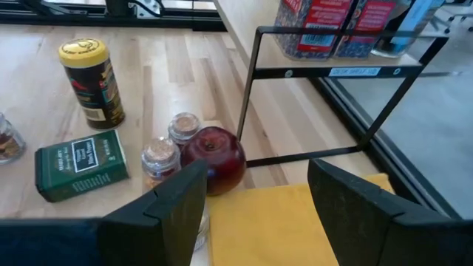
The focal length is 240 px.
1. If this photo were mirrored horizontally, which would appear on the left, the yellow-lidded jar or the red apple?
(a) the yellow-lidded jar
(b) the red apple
b
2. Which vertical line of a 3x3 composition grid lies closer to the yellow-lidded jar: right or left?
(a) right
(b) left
b
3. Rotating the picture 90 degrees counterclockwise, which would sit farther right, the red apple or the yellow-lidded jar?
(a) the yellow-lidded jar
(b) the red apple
b
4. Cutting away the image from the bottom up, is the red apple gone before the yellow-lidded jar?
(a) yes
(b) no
a
